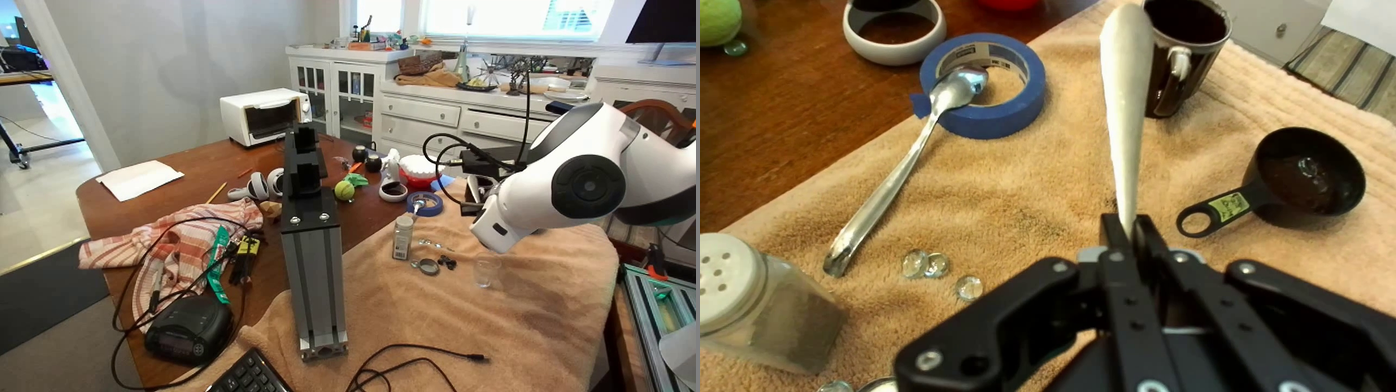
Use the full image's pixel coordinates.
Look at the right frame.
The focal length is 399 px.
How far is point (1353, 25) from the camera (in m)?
1.12
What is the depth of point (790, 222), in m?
0.27
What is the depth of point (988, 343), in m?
0.09
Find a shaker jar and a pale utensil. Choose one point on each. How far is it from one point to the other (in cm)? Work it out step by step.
Shaker jar: pixel (791, 321), depth ≈ 19.6 cm
Pale utensil: pixel (1126, 91), depth ≈ 17.4 cm
Gap across the image ≈ 19.2 cm
Depth gap = 19.6 − 17.4 = 2.2 cm
Total distance = √(gap across the image² + depth gap²) = √(19.2² + 2.2²) = 19.3 cm
